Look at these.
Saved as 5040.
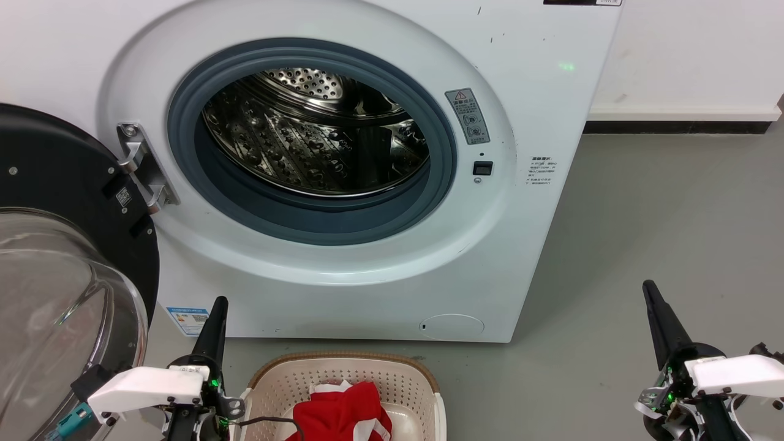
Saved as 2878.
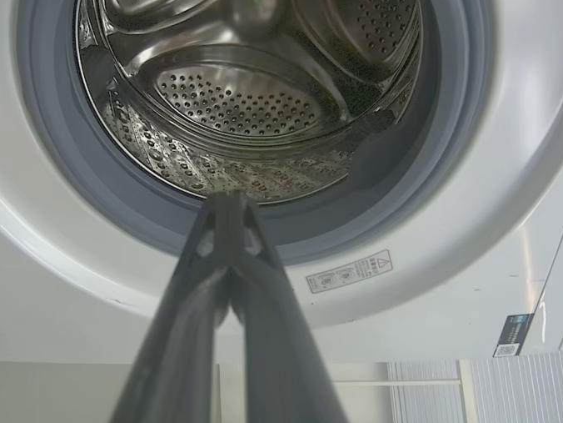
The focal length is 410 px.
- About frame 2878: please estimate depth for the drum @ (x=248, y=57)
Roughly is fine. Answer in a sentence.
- It's about 0.66 m away.
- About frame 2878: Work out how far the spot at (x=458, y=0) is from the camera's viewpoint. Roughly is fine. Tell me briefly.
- Estimated at 0.26 m.
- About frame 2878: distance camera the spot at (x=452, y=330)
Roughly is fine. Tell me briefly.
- About 0.43 m from the camera.
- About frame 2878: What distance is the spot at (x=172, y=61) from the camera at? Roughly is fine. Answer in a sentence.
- The depth is 0.66 m.
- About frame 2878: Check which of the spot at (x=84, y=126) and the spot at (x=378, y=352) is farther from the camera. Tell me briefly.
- The spot at (x=378, y=352), by depth.
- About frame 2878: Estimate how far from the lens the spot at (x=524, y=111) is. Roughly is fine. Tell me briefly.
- Looks like 0.31 m.
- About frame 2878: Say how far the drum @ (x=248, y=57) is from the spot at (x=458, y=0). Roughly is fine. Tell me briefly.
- approx 0.44 m
